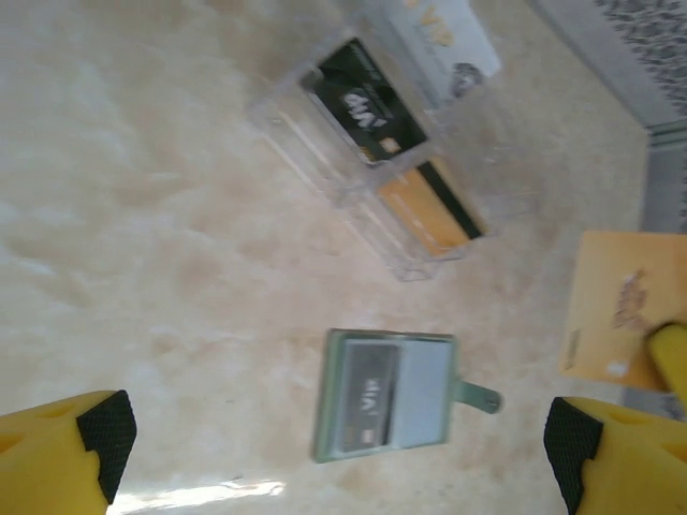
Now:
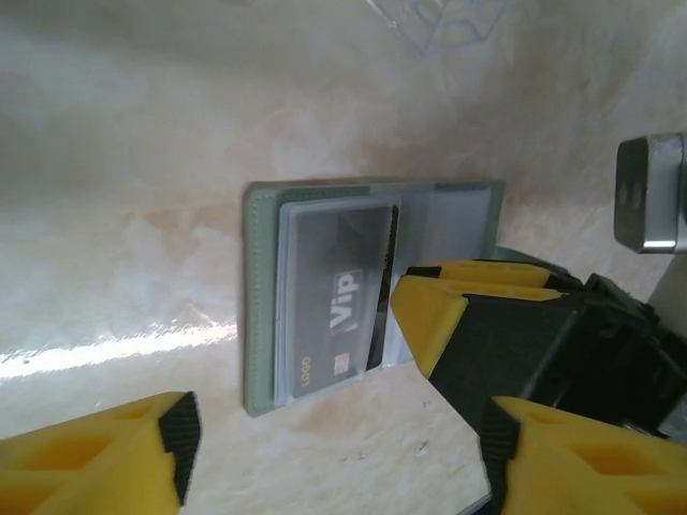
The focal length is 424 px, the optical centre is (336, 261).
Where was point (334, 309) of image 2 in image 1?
[364, 399]
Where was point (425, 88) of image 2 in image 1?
[410, 288]
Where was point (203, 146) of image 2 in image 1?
[314, 309]
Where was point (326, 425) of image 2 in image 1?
[355, 487]
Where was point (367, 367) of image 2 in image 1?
[382, 443]
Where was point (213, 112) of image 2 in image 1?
[320, 295]
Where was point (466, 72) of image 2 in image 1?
[430, 281]
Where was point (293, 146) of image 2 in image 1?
[350, 312]
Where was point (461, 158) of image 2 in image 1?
[431, 324]
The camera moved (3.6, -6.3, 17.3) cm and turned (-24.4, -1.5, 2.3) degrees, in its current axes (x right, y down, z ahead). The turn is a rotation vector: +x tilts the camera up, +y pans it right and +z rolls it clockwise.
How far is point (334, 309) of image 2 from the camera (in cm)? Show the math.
Match in image 1: (364, 399)
Lens distortion: small
Corrected for the turn = (364, 399) rotated by (24.4, 1.5, -2.3) degrees = (376, 212)
Shift in y = 212 - 309 = -97 px
Pixels from centre = 212 - 261 = -49 px
Depth = (focal length * move down - pixels from centre * move ahead) / shift = (424 * (-6.3) - (-49) * 17.3) / (-97) = (-2671.2 - (-847.7)) / (-97) = -1823.5 / (-97) = 18.8 cm
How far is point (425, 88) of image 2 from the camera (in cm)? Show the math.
Match in image 1: (410, 288)
Lens distortion: small
Corrected for the turn = (410, 288) rotated by (24.4, 1.5, -2.3) degrees = (424, 96)
Shift in y = 96 - 88 = 8 px, too small to triangulate
Depth: about 19.3 cm
